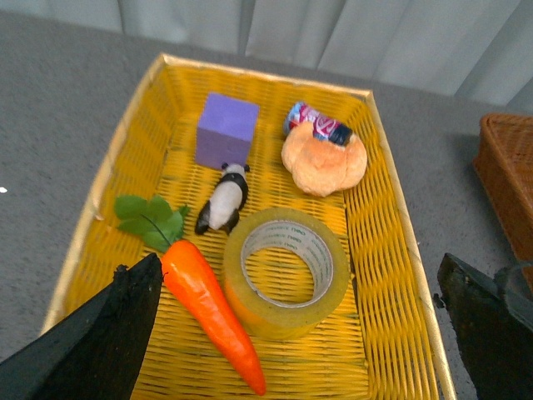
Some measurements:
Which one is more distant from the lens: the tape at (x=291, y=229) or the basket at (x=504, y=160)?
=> It's the basket.
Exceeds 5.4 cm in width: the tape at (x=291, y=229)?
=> yes
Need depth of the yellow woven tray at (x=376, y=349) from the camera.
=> About 29.7 cm from the camera.
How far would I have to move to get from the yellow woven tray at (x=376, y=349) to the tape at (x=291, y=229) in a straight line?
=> Looks like 13.2 cm.
